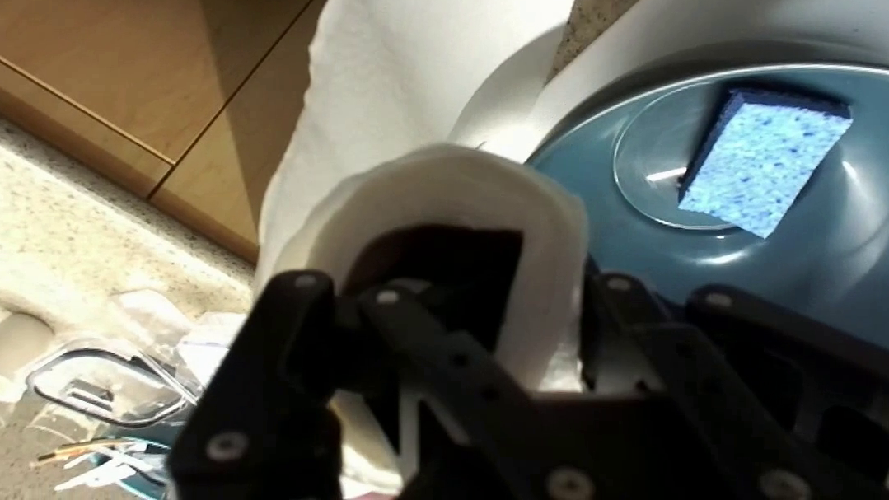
1. Is a left pan the correct fix for the blue sponge being off-centre?
(A) no
(B) yes
(A) no
2. Want the blue sponge closer to the image centre? Push it from which side, right or left?
(A) left
(B) right
(B) right
